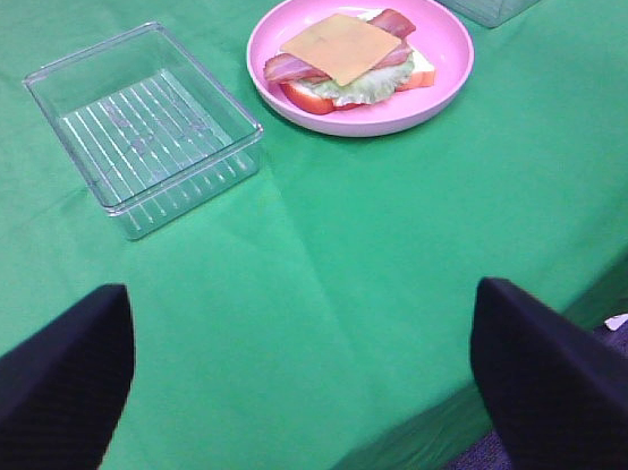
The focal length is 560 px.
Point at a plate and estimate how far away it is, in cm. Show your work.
Pixel: (442, 39)
Opposite edges: (247, 60), (473, 60)
Size in the image = 473 - 247 = 226 px
Real size ~ 20.6 cm
Depth = focal length * real size / size in the image = 560 * 20.6 / 226 = 51.0 cm
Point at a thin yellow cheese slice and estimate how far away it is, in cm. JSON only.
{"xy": [344, 45], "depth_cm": 51.2}
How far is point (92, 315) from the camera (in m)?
0.10
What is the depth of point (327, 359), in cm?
36.4
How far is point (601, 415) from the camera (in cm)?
7.5
